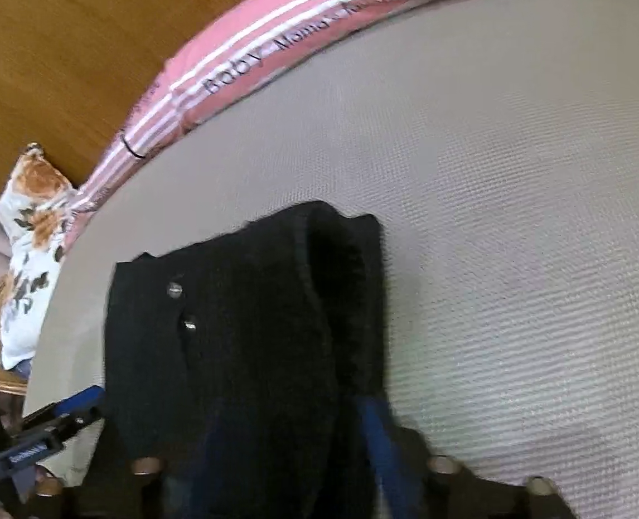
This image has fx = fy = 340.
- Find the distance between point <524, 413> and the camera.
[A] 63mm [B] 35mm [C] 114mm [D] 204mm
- C
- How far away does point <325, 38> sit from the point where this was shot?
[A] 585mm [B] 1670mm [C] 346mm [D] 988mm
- C
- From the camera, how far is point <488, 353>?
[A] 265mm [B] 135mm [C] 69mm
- B
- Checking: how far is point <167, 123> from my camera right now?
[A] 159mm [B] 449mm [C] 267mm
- B
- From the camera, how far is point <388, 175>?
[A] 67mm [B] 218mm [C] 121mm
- B
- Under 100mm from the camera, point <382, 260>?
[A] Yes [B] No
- B
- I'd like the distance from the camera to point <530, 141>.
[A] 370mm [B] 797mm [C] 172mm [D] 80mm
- C
